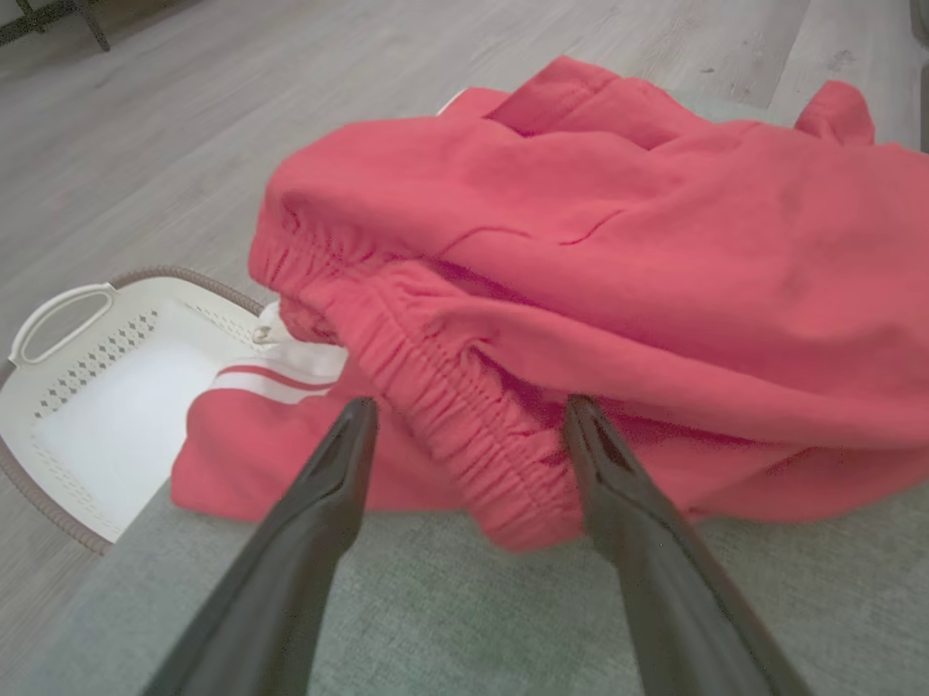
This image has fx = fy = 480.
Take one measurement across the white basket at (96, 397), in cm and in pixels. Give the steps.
Real span ~ 26.0 cm
Endpoints: (23, 492), (195, 273)
Span in pixels = sqrt((195 - 23)**2 + (492 - 273)**2) = 278 px
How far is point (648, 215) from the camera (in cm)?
12.7
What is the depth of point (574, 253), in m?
0.117
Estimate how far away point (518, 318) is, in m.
0.112
